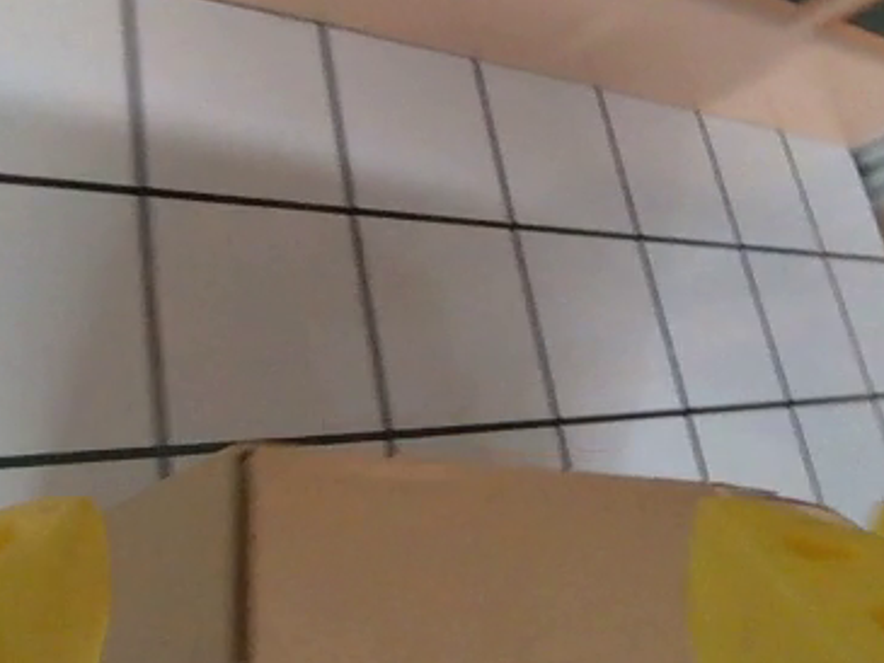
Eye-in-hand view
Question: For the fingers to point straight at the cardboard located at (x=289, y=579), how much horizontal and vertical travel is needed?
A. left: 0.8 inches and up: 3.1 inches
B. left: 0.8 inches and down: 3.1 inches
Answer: B

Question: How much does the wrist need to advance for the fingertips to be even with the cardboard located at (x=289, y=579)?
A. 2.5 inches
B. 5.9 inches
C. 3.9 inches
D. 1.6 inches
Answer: A

